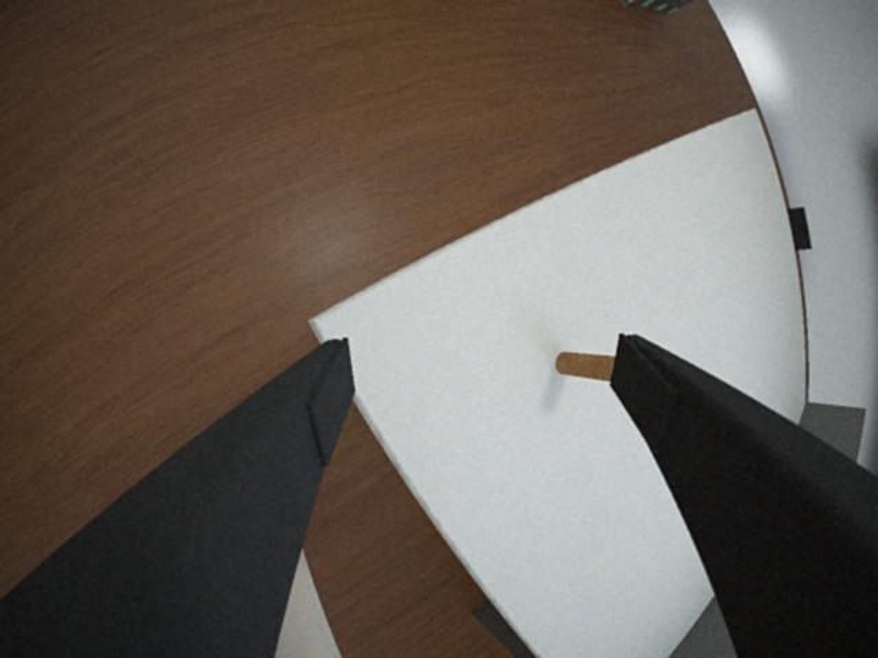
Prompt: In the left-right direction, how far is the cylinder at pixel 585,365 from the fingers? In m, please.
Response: 0.11 m to the right

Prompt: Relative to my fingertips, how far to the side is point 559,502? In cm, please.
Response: 11 cm to the right

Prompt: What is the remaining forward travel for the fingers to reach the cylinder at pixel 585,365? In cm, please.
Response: around 20 cm

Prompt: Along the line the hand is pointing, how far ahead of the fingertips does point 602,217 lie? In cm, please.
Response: around 33 cm

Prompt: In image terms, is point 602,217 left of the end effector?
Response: no

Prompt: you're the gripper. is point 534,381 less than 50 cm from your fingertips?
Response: yes

